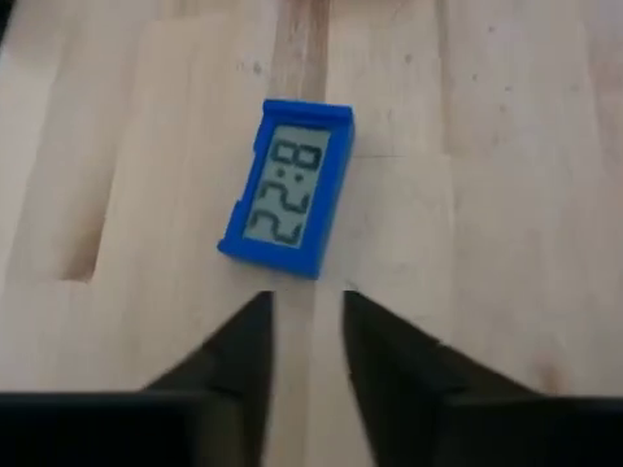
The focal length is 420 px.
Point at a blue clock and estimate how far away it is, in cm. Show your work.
Pixel: (287, 190)
Opposite edges: (266, 266), (309, 103)
Size in the image = sqrt((309 - 266)**2 + (266 - 103)**2) = 169 px
Actual size ~ 6.3 cm
Depth = focal length * actual size / size in the image = 420 * 6.3 / 169 = 15.7 cm
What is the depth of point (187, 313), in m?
0.166
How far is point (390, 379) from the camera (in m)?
0.073
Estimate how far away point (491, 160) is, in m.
0.151
